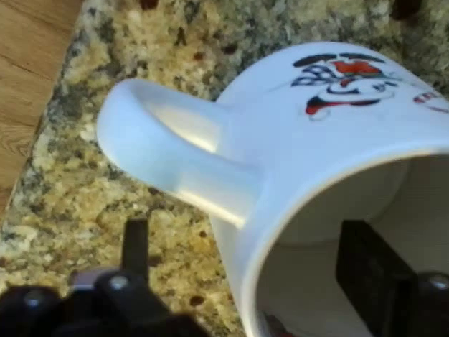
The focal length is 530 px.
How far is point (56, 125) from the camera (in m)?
0.232
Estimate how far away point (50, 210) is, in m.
0.250
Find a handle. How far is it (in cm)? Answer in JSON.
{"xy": [217, 183], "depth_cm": 14.1}
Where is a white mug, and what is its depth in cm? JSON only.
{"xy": [329, 141], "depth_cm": 13.4}
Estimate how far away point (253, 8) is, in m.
0.210
